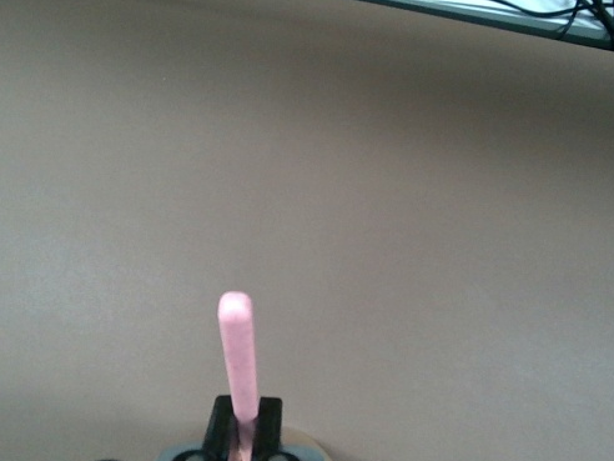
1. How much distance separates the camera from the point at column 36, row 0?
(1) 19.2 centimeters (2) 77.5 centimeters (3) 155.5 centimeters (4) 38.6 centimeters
4
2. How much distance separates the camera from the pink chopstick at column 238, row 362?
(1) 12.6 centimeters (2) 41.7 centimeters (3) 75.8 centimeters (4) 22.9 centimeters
1
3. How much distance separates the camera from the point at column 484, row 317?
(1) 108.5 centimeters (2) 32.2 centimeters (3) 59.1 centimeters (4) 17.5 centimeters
2
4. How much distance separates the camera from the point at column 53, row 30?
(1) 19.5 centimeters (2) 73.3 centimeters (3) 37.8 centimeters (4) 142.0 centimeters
3
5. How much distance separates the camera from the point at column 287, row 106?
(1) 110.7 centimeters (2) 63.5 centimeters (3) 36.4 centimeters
3
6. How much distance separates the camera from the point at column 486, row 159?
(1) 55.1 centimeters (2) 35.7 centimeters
2
